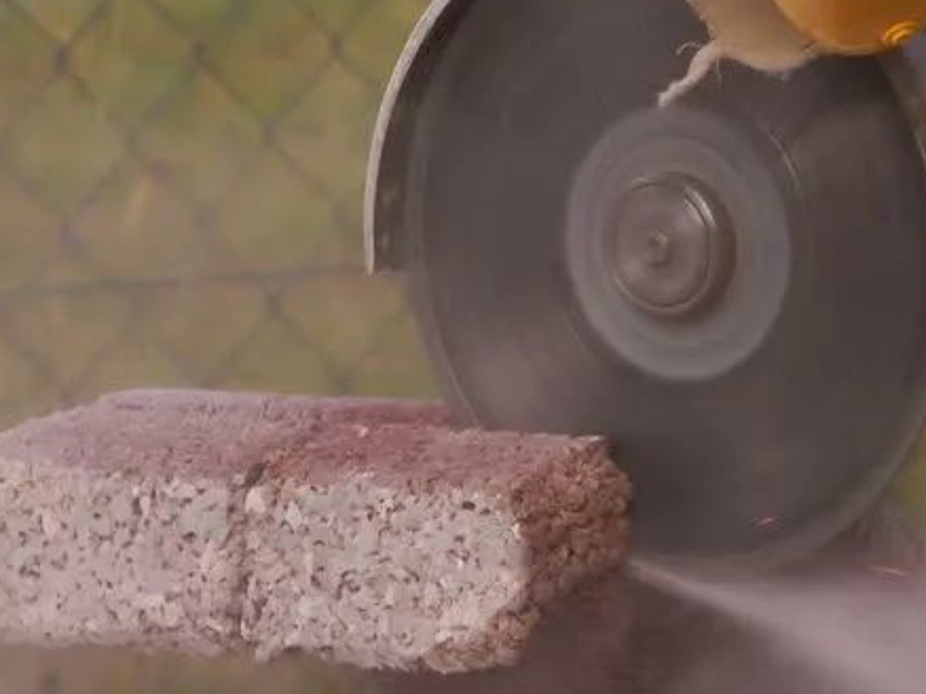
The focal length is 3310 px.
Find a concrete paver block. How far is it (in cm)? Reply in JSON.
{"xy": [284, 532], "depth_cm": 143.3}
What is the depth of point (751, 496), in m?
1.44
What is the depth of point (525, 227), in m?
1.49
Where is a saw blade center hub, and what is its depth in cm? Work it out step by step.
Location: (669, 246)
Edges: (658, 178), (681, 316)
Span in the image = √((681 - 658)² + (316 - 178)²) = 140 px
True span ≈ 6.1 cm
Depth = focal length × true span / span in the image = 3310 × 6.1 / 140 = 144.2 cm
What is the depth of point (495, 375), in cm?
150.3
